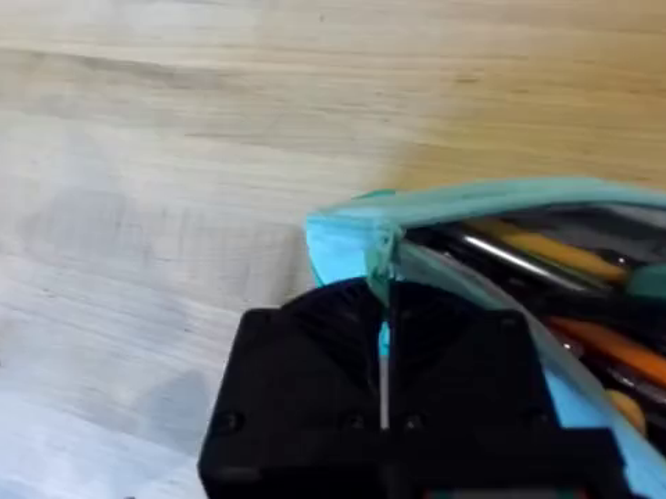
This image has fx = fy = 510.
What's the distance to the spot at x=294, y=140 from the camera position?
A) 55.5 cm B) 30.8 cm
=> B) 30.8 cm
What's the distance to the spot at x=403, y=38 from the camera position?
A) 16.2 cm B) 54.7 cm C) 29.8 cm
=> C) 29.8 cm
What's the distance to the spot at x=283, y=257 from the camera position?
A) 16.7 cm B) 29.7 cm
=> B) 29.7 cm
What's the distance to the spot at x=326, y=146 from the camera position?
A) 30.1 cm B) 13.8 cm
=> A) 30.1 cm
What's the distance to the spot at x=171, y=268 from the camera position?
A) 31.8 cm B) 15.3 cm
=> A) 31.8 cm
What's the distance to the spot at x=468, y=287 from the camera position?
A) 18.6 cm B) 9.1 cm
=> A) 18.6 cm
